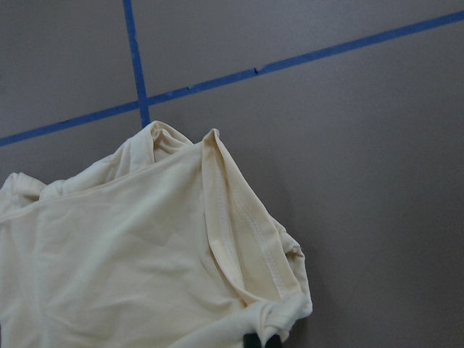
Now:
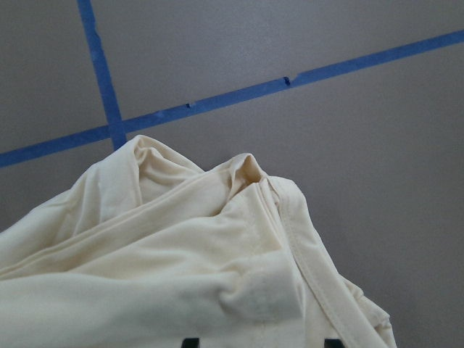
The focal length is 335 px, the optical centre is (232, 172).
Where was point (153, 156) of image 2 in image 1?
[163, 135]
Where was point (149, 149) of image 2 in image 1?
[161, 130]
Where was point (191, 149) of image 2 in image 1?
[190, 131]
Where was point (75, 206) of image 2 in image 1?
[116, 163]
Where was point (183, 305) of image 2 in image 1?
[172, 223]
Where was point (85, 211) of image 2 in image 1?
[123, 166]
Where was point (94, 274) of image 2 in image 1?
[125, 202]
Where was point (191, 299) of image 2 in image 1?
[178, 220]
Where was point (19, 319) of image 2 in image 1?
[84, 223]
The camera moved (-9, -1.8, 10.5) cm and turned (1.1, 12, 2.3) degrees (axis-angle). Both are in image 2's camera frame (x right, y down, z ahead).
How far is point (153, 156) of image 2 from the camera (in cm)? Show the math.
Match in image 1: (163, 135)
Lens distortion: small
Corrected for the turn = (163, 135) rotated by (-1.1, -12, -2.3) degrees = (84, 144)
Shift in x = 84 - 153 = -69 px
Pixels from centre = 84 - 232 = -148 px
Depth = (focal length × move right - pixels from centre × move ahead) / shift = (335 × (-9) - (-148) × 10.5) / (-69) = (-3015 - (-1554)) / (-69) = -1461 / (-69) = 21.2 cm
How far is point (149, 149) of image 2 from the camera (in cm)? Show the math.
Match in image 1: (161, 130)
Lens distortion: small
Corrected for the turn = (161, 130) rotated by (-1.1, -12, -2.3) degrees = (82, 138)
Shift in x = 82 - 149 = -67 px
Pixels from centre = 82 - 232 = -150 px
Depth = (focal length × move right - pixels from centre × move ahead) / shift = (335 × (-9) - (-150) × 10.5) / (-67) = (-3015 - (-1575)) / (-67) = -1440 / (-67) = 21.5 cm
